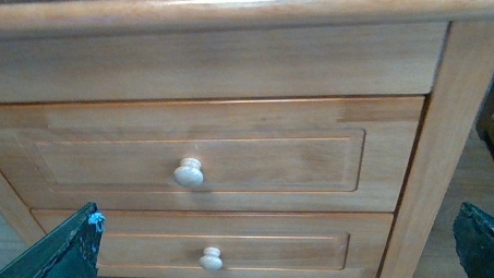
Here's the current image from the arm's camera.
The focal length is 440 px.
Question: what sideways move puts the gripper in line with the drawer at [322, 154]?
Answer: Right 6.3 cm

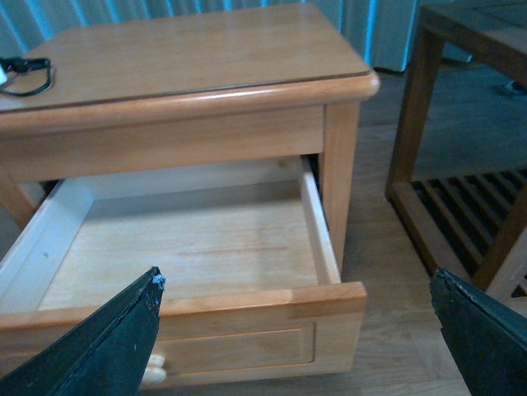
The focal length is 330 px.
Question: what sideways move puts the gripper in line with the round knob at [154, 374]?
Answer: Left 10.2 cm

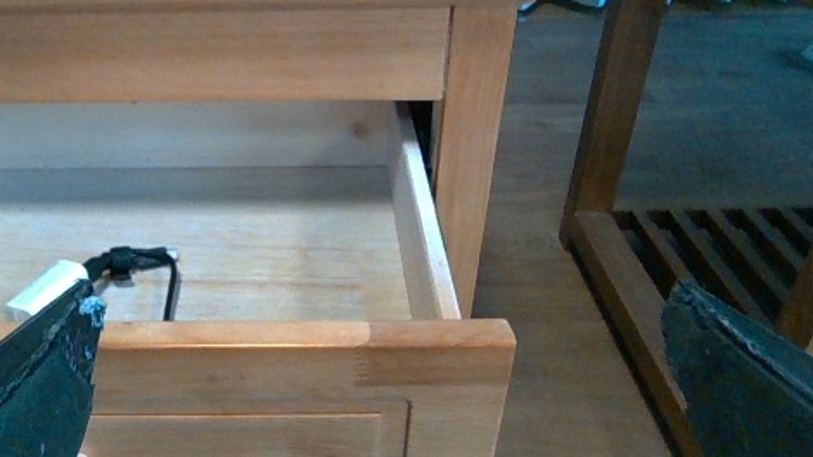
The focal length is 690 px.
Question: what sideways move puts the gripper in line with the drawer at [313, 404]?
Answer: Left 0.8 cm

